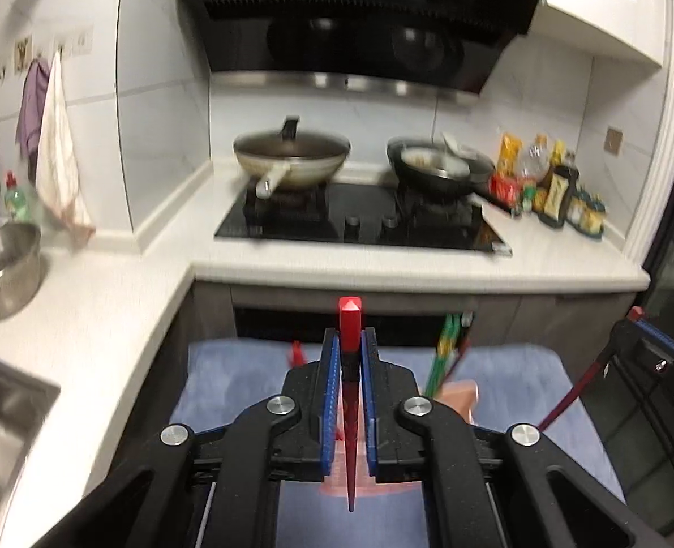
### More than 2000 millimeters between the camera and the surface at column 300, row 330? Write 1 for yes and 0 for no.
0

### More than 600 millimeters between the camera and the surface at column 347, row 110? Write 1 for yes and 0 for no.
1

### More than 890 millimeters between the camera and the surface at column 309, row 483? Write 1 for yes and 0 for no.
0

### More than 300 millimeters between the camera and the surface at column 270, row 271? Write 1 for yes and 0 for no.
1

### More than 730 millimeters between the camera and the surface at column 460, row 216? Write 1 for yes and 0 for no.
1

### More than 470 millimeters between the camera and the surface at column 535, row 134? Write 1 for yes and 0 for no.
1

